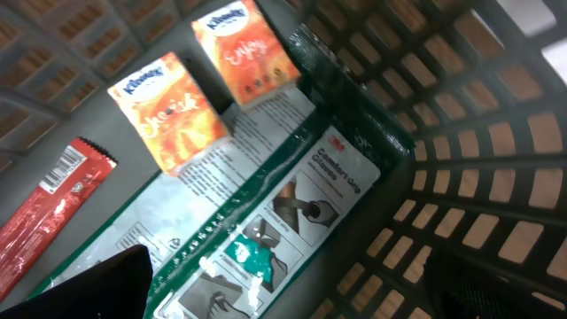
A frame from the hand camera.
To get to the red-and-white packet, must the small orange box near (160, 98) move right or left in the picture?
left

If the red-and-white packet were slid to the barcode, which way would it move in the image, down or up?
up

Versus the barcode, is the small orange box near (160, 98) further right or further left in the image?
right

